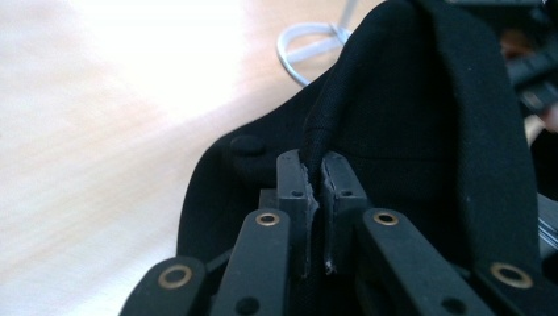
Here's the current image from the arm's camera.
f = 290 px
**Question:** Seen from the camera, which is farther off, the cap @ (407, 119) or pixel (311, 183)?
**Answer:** That would be the cap @ (407, 119).

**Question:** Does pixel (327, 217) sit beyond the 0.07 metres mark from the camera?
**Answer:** yes

